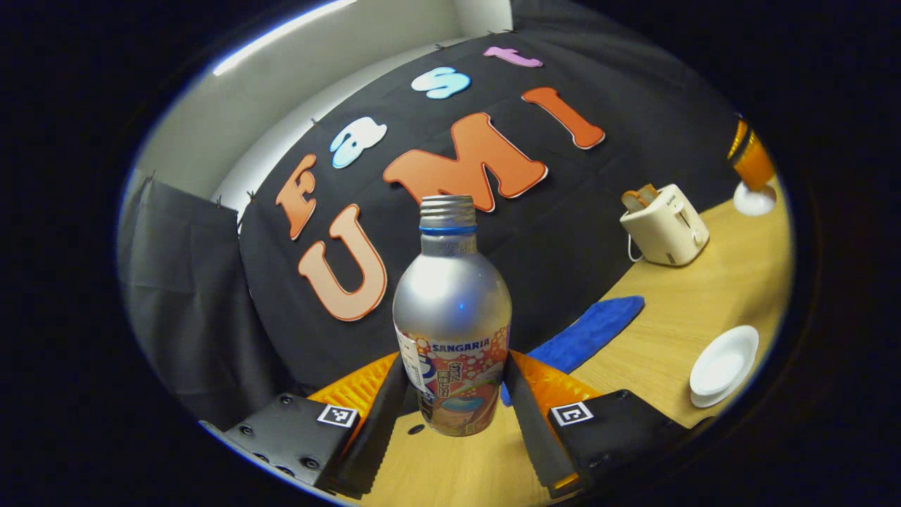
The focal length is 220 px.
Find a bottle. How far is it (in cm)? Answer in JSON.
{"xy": [452, 308], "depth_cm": 9.1}
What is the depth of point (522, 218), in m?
0.504
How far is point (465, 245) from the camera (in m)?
0.100
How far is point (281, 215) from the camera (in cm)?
71.4
